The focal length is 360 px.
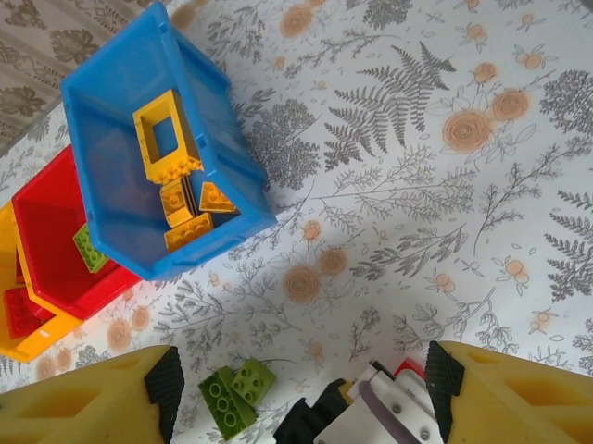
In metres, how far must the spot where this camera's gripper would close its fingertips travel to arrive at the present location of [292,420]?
0.195

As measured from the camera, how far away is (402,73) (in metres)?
0.364

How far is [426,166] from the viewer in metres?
0.342

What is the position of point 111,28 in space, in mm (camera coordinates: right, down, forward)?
(-287, -297, 548)

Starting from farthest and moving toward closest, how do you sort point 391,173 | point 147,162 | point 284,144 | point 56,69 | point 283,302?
point 56,69, point 147,162, point 284,144, point 283,302, point 391,173

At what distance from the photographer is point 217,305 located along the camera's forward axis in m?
0.409

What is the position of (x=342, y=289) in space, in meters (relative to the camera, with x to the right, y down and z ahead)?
(0.042, 0.067, 0.356)

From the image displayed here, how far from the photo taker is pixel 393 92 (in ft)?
1.198

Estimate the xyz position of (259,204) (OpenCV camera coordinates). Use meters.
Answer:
(-0.038, -0.016, 0.354)

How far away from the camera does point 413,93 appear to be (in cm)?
35.7

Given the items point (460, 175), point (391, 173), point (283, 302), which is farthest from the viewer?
point (283, 302)

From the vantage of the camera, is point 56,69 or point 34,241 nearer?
point 34,241

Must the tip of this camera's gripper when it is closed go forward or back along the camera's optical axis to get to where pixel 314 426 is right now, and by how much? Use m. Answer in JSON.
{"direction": "forward", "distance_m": 0.152}

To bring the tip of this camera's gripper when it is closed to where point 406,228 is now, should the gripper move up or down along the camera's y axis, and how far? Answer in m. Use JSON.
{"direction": "up", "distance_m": 0.029}

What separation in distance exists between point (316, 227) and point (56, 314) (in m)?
0.339

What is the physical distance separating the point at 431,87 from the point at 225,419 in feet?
1.266

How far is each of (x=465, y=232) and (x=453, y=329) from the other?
86 mm

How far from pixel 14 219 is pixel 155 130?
208 millimetres

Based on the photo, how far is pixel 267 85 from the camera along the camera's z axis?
426 millimetres

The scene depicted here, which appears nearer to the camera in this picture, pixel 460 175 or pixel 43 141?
pixel 460 175

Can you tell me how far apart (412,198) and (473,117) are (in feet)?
0.304

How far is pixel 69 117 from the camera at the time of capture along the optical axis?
38.6 cm

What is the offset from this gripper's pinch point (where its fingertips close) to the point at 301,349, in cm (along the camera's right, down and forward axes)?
(0.1, 9.3, 27.0)

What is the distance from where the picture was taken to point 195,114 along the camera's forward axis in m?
0.315

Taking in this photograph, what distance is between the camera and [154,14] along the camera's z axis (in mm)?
355

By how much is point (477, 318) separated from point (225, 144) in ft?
0.905

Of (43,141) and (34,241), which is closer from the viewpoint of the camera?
(34,241)
